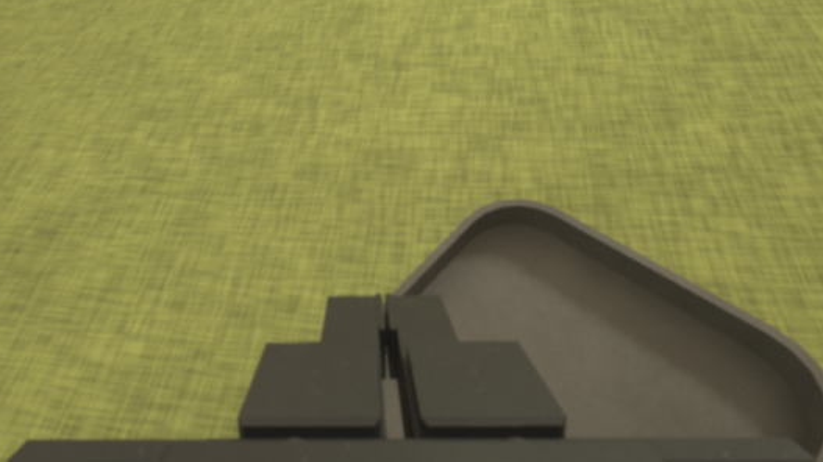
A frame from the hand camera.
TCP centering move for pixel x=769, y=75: 20.8 cm to the right, 7.5 cm up.
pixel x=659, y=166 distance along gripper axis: 10.4 cm.
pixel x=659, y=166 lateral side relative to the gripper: Right.
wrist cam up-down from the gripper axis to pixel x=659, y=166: 3.1 cm up.
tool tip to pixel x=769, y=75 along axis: 13.8 cm.
